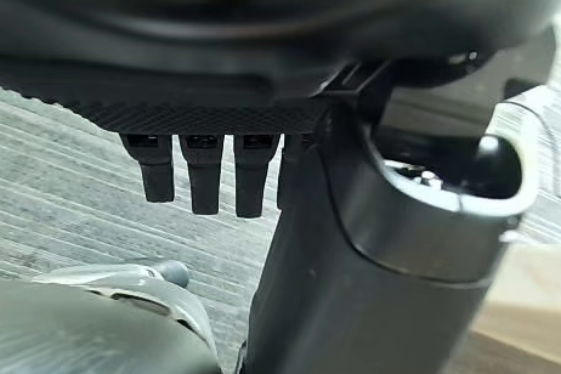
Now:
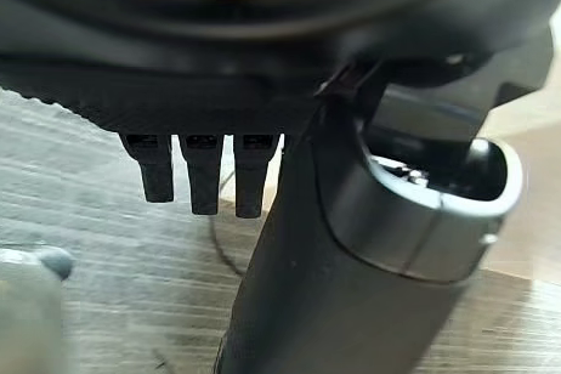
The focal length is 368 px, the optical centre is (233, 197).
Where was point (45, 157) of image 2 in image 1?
[169, 219]
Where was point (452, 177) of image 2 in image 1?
on the gripper
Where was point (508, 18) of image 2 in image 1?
on the gripper
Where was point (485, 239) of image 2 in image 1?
on the gripper
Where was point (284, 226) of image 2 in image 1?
on the gripper
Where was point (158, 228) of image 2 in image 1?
hidden
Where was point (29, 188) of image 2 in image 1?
[152, 247]
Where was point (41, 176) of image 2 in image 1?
[164, 237]
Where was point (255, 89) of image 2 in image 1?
on the gripper
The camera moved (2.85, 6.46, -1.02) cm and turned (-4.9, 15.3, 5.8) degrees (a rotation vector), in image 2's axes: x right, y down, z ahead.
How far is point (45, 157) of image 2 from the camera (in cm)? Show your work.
Match in image 1: (169, 219)
Lens distortion: small
Corrected for the turn = (169, 219) rotated by (4.9, -15.3, -5.8) degrees = (62, 200)
Parallax in y = 200 - 157 = 43 px
Pixels from centre = 200 - 197 = 3 px
Depth = (focal length × move down - pixels from centre × move ahead) / parallax = (368 × 6.46 - 3 × (-1.02)) / 43 = (2377.28 - (-3.06)) / 43 = 2380.34 / 43 = 55.4 cm
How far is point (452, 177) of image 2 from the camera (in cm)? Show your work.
Match in image 1: it moves with the camera, so can't triangulate
Depth by eye ≈ 6.7 cm
